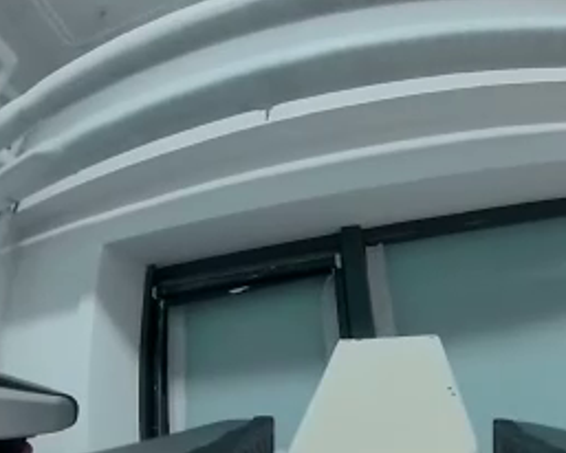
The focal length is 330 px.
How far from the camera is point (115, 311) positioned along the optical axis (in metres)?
1.31

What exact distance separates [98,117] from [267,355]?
1010 millimetres

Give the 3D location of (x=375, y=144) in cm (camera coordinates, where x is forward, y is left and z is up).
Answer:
(108.7, -30.1, 28.5)

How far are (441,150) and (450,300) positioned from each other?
54.5cm

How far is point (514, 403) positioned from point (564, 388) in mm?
199

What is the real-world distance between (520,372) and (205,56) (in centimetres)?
141.2

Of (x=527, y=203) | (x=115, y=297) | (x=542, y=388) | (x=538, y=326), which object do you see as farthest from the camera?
(x=115, y=297)

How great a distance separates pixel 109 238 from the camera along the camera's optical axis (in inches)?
52.16

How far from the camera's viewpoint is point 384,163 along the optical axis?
3.381 feet

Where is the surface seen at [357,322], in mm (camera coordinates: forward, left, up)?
(1063, -240, -321)

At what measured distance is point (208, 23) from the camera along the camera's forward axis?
77.0 cm

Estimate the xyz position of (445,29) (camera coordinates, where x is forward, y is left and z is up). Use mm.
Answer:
(752, -397, 543)

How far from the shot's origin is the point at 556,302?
0.91 meters

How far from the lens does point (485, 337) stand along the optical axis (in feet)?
3.19

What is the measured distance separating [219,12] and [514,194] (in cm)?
109.2

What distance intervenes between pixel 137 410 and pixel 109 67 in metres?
1.19

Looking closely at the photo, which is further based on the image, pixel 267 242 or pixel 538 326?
pixel 267 242

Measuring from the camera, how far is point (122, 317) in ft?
4.37

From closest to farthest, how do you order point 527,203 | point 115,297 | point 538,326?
point 538,326 → point 527,203 → point 115,297

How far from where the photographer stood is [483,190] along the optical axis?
99.2cm

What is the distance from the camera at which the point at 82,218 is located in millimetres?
1469

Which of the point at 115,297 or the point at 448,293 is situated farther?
the point at 115,297

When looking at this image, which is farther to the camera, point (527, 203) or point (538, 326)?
point (527, 203)
